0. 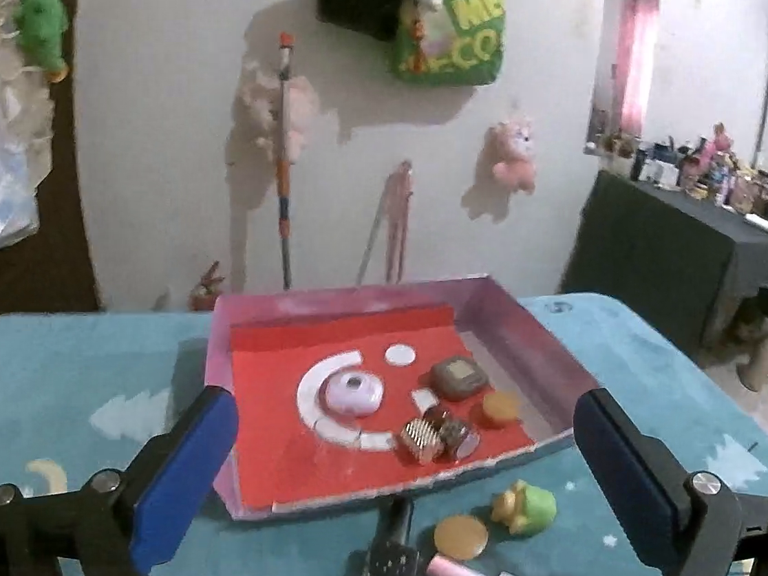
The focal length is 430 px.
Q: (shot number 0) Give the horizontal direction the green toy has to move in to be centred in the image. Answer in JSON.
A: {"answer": "left"}
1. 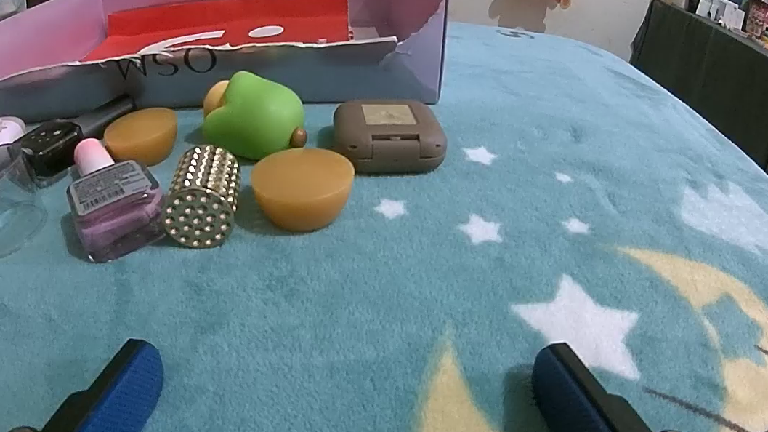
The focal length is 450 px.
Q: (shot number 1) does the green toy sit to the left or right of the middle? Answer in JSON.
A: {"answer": "left"}
